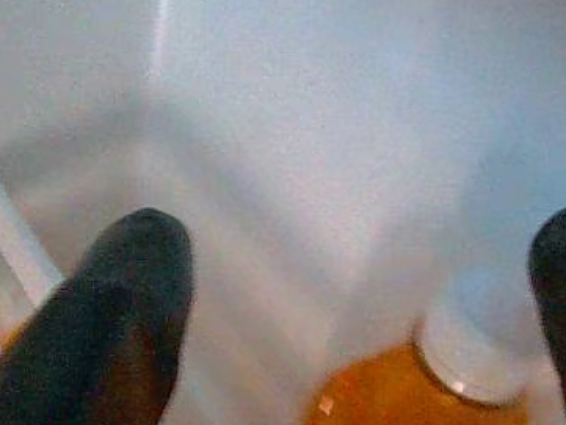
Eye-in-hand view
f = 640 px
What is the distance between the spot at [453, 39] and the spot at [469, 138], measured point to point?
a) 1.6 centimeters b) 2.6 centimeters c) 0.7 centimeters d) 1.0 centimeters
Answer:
b) 2.6 centimeters
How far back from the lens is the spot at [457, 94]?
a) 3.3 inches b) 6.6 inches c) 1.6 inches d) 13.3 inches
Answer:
b) 6.6 inches
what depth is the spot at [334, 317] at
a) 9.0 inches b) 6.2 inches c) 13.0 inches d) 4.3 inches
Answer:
a) 9.0 inches
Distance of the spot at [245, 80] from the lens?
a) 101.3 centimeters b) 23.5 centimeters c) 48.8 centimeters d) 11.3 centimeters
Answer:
b) 23.5 centimeters
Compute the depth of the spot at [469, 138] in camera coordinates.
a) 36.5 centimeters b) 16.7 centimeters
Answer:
b) 16.7 centimeters
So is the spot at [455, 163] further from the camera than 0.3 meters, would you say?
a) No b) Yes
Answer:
a) No
